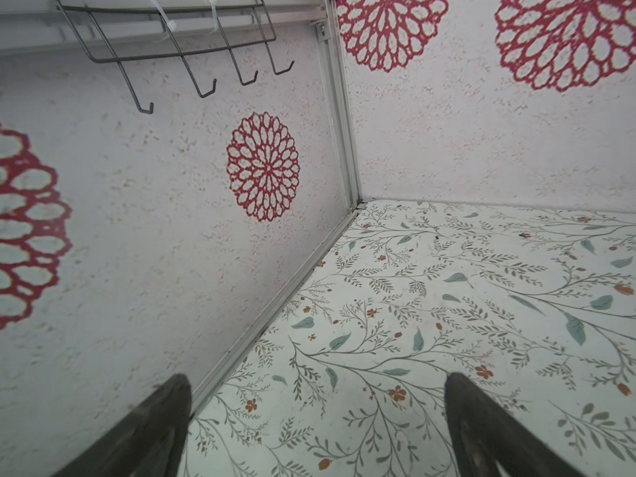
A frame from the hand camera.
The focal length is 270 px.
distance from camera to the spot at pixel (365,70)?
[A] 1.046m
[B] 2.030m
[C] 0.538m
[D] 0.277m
C

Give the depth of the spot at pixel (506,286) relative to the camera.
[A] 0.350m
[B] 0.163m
A

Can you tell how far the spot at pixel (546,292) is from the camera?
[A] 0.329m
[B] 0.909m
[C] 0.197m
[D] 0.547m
A

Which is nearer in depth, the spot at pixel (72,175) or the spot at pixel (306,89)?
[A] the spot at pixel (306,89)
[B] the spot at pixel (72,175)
B

